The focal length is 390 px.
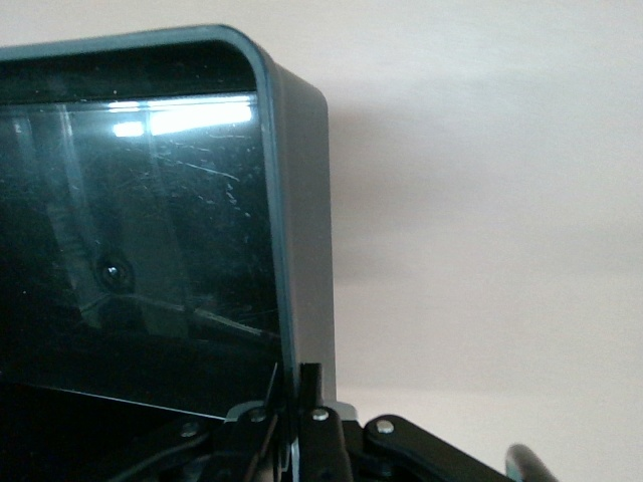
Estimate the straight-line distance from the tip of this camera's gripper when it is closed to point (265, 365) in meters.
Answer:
0.114

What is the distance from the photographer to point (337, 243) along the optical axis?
31.5 centimetres

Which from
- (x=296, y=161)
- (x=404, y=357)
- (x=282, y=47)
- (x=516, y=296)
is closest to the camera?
(x=296, y=161)

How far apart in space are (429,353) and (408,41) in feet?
0.821

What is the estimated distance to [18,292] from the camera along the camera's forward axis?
1.001 feet

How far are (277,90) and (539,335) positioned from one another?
315mm

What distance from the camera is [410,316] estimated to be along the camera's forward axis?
1.086ft

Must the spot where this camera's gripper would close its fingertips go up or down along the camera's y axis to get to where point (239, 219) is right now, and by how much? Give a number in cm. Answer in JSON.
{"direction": "up", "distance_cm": 7.4}

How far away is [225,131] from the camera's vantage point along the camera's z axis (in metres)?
0.223

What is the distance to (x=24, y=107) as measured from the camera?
9.58 inches

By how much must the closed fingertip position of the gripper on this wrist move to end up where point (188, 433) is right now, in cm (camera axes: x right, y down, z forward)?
(-2.7, -0.7, -5.7)

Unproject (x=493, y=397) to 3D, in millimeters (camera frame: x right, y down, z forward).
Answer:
(154, 141, 351)

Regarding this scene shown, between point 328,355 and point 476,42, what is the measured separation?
0.737 ft

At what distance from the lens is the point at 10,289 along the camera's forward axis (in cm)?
30.5

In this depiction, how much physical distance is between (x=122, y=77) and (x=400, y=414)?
0.347 m

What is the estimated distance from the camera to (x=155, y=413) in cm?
28.1

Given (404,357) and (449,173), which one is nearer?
(449,173)

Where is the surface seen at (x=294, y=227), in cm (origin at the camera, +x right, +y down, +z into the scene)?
(-1.0, -0.5, 13.1)

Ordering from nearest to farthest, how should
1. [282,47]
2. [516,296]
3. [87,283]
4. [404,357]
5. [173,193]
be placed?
[173,193]
[282,47]
[87,283]
[516,296]
[404,357]

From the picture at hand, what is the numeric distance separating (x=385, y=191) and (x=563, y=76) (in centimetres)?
14.1

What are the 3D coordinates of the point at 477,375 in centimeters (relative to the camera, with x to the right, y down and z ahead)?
(13.7, 11.8, 34.5)

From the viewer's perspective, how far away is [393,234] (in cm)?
30.8

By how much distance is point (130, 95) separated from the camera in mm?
218

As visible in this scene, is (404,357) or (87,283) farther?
(404,357)

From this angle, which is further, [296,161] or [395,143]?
[395,143]

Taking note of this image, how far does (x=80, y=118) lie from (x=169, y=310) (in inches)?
5.47

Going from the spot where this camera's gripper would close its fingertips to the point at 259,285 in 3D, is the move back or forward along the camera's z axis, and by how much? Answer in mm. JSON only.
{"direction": "forward", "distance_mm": 91}
